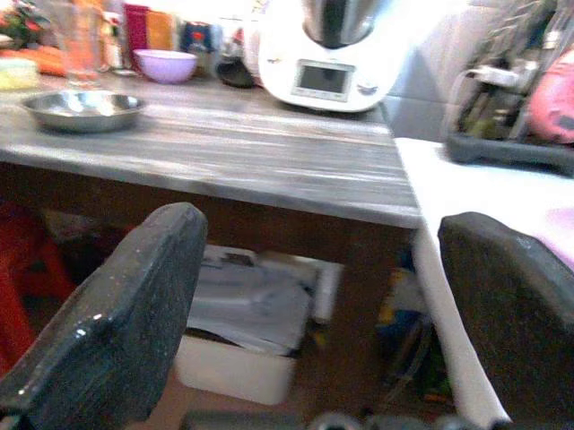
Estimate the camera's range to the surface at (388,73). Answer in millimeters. I'd estimate 694 mm.
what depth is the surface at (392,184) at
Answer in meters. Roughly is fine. Looks like 0.42 m.
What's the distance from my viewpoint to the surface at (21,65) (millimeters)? The camera is 646 mm from the surface at (21,65).
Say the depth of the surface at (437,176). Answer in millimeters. It's roughly 490 mm from the lens.
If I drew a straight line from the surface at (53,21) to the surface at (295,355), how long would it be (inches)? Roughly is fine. It comes to 32 in.
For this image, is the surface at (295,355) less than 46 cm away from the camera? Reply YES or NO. NO
